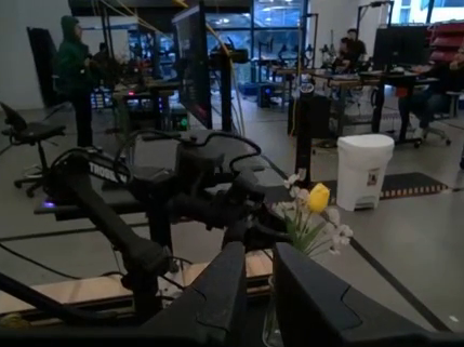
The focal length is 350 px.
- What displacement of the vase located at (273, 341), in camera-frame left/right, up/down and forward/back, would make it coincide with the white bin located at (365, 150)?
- right by 102.3 centimeters, up by 64.8 centimeters and forward by 212.4 centimeters
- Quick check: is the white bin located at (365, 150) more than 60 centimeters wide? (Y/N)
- N
